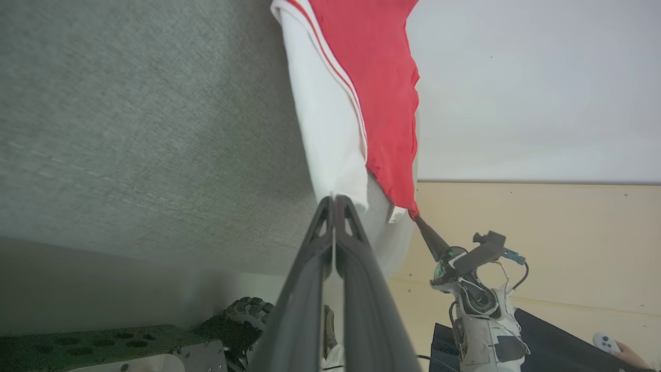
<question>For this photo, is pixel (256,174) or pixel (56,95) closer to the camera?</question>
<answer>pixel (56,95)</answer>
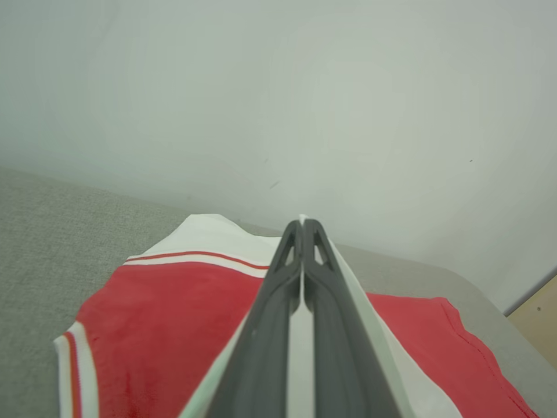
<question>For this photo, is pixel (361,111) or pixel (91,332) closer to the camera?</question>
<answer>pixel (91,332)</answer>
